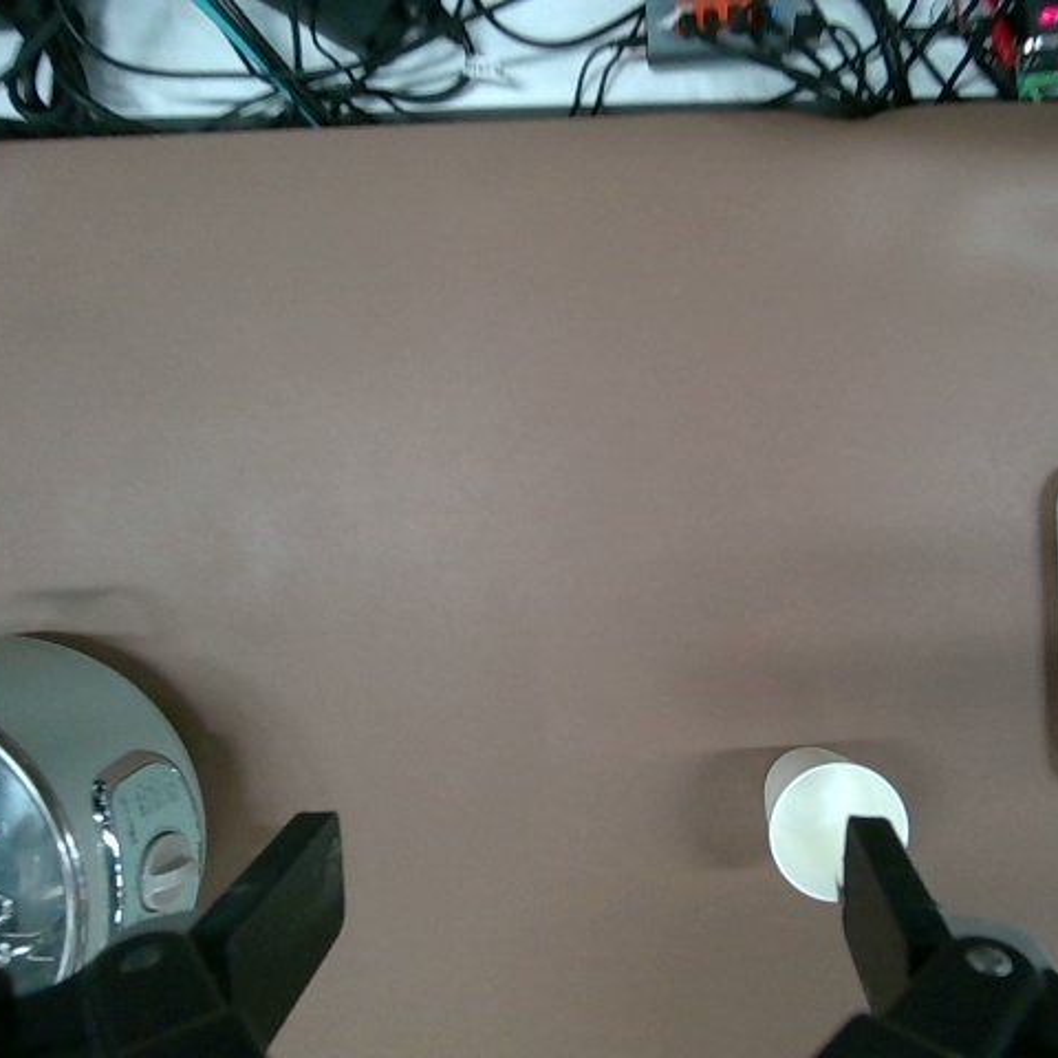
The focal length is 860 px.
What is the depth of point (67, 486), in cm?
54.5
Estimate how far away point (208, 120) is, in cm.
55.6
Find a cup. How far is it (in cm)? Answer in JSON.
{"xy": [818, 787], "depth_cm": 47.3}
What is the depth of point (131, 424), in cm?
54.6
